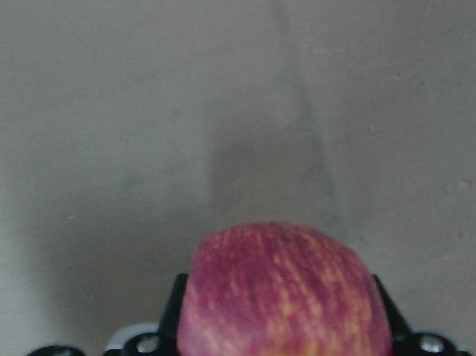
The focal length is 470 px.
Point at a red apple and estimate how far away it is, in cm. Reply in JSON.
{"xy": [282, 314], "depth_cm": 10.0}
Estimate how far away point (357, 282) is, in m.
0.112
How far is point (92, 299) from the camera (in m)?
0.192
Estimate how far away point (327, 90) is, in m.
0.179
